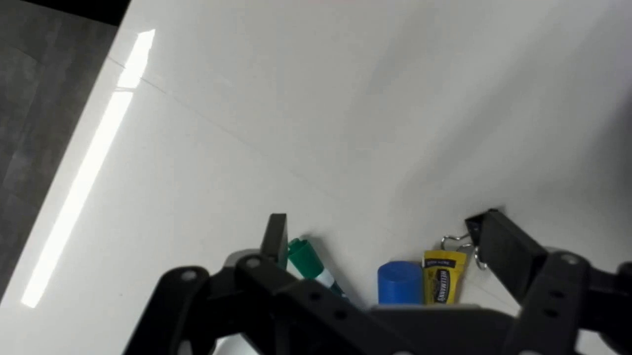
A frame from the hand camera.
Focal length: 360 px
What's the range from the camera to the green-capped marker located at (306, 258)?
Close to 241 mm.
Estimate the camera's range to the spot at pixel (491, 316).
Estimated at 93 mm.
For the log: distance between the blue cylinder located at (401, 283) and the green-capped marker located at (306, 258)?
Somewhere around 63 mm.
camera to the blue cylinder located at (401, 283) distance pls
Roughly 225 mm from the viewpoint.
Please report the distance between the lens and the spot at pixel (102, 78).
Looks like 236 mm.
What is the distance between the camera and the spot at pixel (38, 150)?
Its depth is about 1164 mm.
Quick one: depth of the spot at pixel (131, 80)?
Roughly 235 mm.
